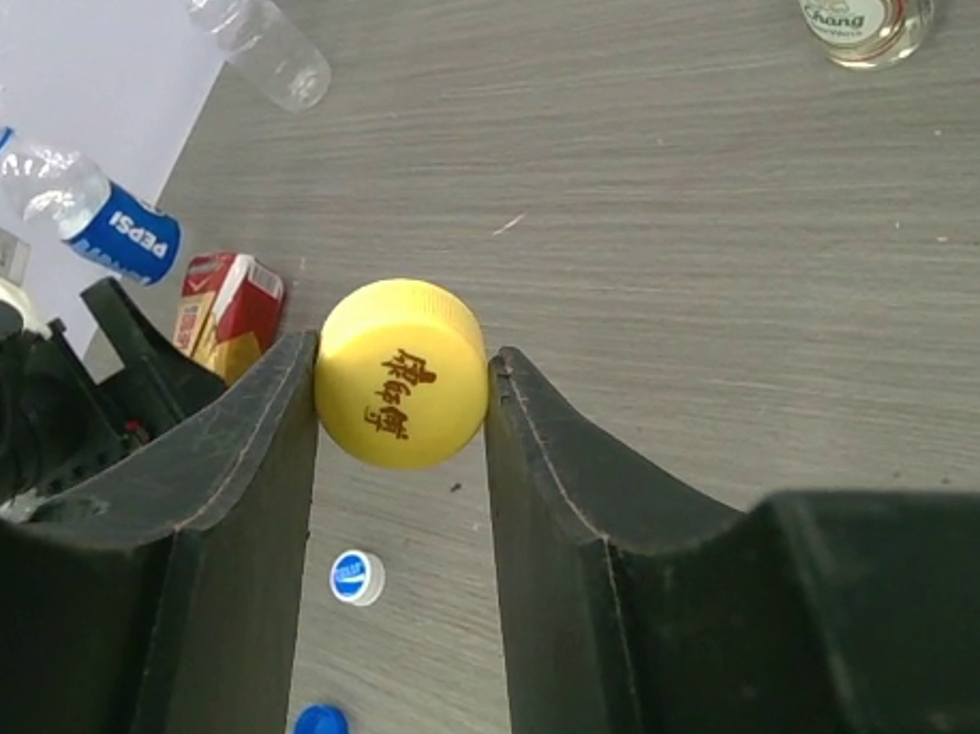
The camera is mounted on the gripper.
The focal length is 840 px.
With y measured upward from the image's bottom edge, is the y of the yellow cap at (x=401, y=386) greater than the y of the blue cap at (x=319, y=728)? Yes
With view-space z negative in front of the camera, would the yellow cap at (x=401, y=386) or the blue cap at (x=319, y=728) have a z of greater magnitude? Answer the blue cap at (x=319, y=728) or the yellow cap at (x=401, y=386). The blue cap
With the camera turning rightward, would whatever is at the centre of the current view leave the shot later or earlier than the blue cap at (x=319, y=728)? Later
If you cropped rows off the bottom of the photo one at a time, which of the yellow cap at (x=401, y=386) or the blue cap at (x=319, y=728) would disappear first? The blue cap
